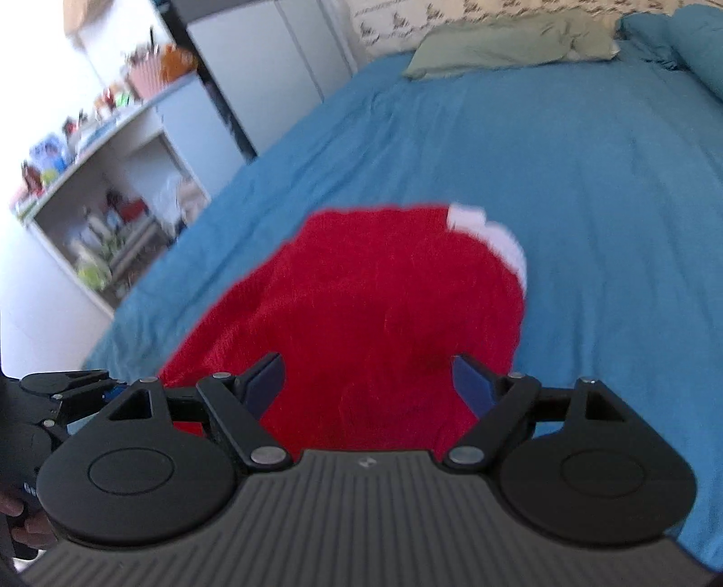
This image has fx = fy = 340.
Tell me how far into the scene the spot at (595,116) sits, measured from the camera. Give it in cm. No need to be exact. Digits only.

40

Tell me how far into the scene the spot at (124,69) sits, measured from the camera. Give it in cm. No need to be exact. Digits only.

62

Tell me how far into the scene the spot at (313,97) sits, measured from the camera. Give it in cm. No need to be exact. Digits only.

125

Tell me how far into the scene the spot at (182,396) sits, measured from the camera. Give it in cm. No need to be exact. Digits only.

8

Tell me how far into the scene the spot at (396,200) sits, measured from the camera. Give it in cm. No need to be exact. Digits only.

40

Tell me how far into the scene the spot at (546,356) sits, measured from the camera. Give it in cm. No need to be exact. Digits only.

20

